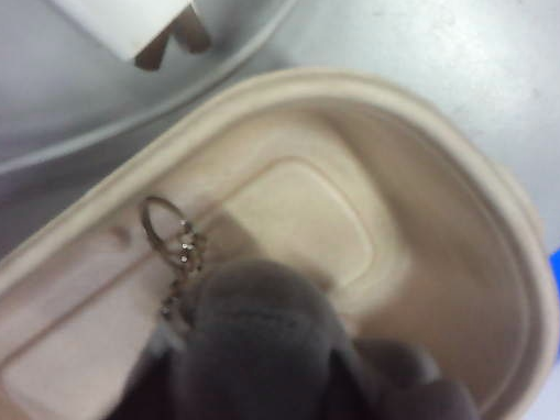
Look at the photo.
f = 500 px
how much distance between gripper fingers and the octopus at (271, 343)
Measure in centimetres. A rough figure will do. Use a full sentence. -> The separation between the fingertips and the octopus at (271, 343) measures 1 centimetre.
